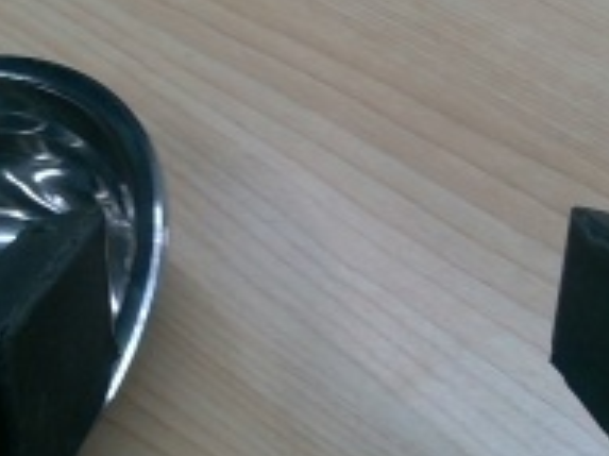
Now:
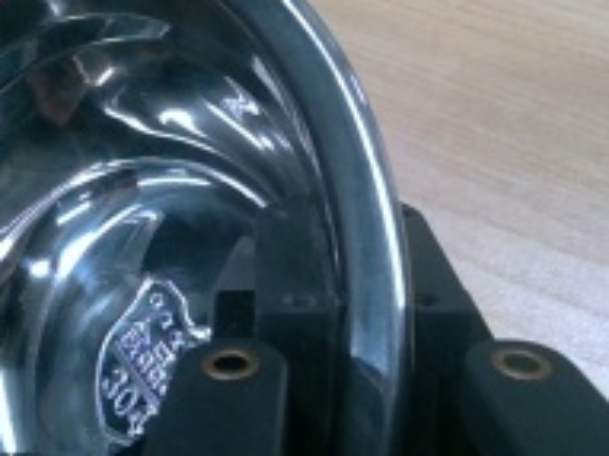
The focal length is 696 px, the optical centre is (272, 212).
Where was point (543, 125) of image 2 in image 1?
[604, 95]
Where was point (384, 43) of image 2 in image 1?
out of view
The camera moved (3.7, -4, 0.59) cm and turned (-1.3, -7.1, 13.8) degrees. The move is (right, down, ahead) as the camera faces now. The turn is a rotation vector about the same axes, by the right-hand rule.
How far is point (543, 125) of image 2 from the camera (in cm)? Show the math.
Match in image 1: (604, 95)
Lens distortion: small
With the camera's turn undone = (604, 95) rotated by (1.3, 7.1, -13.8) degrees = (675, -22)
Shift in y = -22 - 125 = -147 px
Pixels from centre = -22 - 212 = -234 px
Depth = (focal length × move down - pixels from centre × move ahead) / shift = (696 × (-4) - (-234) × 0.59) / (-147) = (-2784 - (-138.06)) / (-147) = -2645.94 / (-147) = 18.0 cm
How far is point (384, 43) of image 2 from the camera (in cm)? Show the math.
Match in image 1: out of view, so can't triangulate
Estimated depth ≈ 21.4 cm
